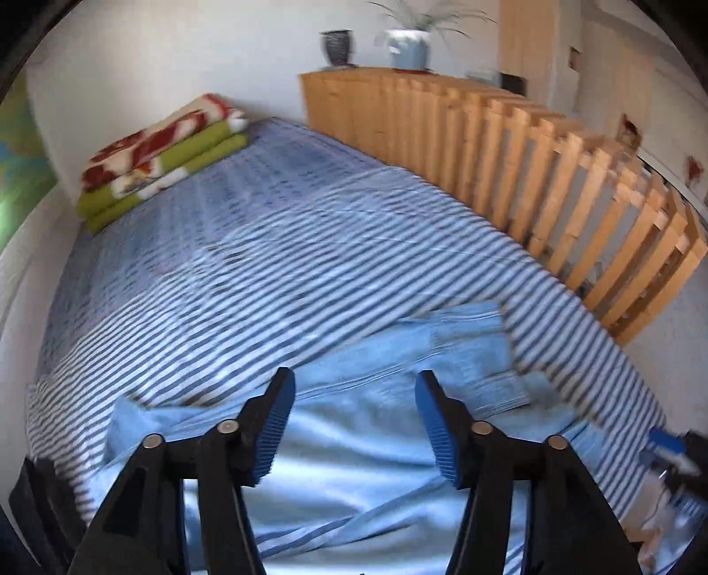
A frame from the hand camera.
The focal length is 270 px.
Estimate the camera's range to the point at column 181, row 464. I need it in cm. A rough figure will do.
Approximately 6 centimetres.

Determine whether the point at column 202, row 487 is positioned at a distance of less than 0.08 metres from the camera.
Yep.

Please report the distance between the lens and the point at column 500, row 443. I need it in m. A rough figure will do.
Approximately 0.07 metres.

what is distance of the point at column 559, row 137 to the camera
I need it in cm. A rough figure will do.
Approximately 28 centimetres.

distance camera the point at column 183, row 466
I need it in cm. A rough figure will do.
Approximately 6 centimetres.

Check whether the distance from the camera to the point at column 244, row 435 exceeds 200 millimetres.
Nope.

